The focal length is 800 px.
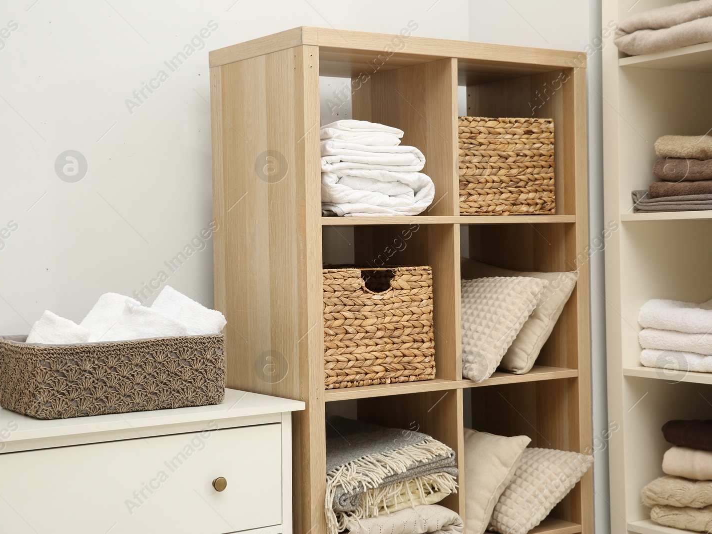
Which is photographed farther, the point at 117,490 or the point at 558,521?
the point at 558,521

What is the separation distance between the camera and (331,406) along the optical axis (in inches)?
87.5

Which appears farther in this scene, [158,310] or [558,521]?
[558,521]

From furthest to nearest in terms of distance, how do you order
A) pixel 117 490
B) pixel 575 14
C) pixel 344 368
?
pixel 575 14 → pixel 344 368 → pixel 117 490

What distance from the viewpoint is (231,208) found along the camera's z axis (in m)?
1.89

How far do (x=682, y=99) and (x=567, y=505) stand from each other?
1.08 metres

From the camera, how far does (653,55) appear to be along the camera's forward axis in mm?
1854

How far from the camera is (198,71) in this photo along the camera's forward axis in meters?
2.05

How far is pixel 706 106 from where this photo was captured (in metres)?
2.07

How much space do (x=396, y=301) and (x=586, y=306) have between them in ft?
1.74

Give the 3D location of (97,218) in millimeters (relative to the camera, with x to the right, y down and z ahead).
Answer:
(-614, -115, 1919)

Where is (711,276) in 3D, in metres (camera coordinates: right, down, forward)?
(0.93, 0.02, 2.09)

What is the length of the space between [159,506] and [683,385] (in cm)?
134

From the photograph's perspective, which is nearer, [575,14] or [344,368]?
[344,368]

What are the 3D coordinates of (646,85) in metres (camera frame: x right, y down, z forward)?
(0.71, -0.44, 1.96)

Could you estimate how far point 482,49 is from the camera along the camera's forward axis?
186 cm

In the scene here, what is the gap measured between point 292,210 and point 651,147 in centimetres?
93

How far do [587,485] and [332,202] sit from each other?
3.18ft

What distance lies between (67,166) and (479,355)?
3.44ft

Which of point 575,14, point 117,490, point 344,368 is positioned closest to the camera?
point 117,490

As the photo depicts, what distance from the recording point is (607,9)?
76.4 inches

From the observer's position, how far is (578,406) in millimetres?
1988

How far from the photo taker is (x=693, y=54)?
5.88 ft
